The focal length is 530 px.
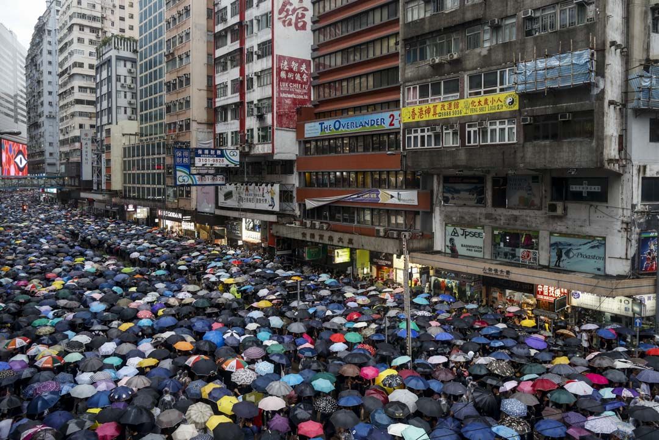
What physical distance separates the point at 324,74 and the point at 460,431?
118 feet

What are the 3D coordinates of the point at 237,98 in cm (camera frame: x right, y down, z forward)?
(-892, -1169, 5150)

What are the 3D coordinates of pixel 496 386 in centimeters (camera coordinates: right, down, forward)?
(546, 542, 1739)

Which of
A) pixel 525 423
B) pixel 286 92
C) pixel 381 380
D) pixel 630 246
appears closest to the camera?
pixel 525 423

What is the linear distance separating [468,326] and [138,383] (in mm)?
13652

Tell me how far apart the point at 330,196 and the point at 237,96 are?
16488 millimetres

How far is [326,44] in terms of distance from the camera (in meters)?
44.0

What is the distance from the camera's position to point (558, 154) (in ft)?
83.4

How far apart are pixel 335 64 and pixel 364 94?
15.7 feet

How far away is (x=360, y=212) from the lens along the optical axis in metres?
39.3

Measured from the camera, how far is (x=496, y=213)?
29.9 m

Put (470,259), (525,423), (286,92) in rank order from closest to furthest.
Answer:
(525,423) < (470,259) < (286,92)

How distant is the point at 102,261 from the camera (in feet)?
135

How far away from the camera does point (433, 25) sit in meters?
31.0

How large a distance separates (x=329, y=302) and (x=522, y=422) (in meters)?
15.1

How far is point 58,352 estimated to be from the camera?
1958cm

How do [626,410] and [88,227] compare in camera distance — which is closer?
[626,410]

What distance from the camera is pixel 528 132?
2662 centimetres

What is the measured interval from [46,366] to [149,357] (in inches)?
130

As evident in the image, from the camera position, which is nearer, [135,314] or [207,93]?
[135,314]

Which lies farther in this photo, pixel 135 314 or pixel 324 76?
pixel 324 76

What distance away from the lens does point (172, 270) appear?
127 feet

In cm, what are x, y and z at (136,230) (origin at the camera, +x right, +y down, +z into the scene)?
(-2220, 116, 6156)
